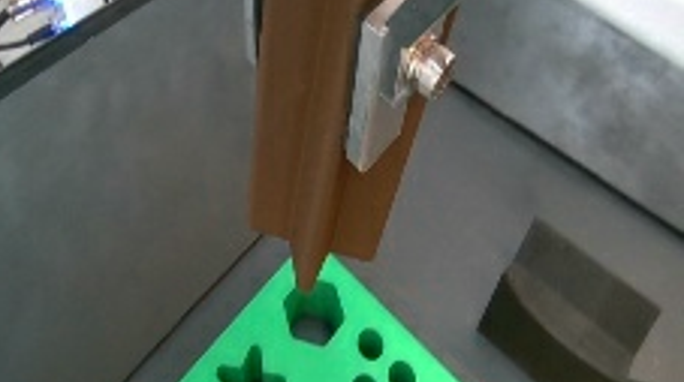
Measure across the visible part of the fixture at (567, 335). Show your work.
True size ~ 11.1 cm
Endpoints: (531, 375), (616, 281)
Size in the image = sqrt((616 - 531)**2 + (375 - 281)**2) = 127 px
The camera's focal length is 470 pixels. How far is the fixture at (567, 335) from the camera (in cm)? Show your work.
Depth = focal length * true size / size in the image = 470 * 11.1 / 127 = 41.1 cm
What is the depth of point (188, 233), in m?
0.455
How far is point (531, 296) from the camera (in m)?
0.462
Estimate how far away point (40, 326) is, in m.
0.381
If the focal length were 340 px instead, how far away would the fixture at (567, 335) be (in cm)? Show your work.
Depth = focal length * true size / size in the image = 340 * 11.1 / 127 = 29.7 cm
